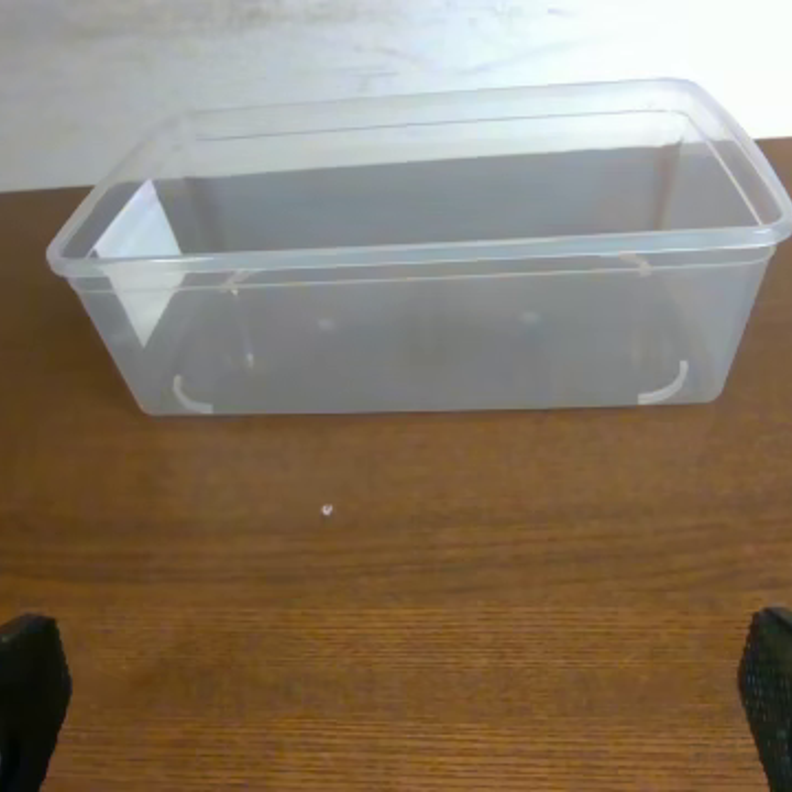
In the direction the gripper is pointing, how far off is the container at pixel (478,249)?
Looks like 21.8 cm.
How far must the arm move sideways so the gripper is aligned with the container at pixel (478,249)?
It's 2.9 cm right.
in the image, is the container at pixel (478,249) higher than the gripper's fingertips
Yes.
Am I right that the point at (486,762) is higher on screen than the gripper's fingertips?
No.
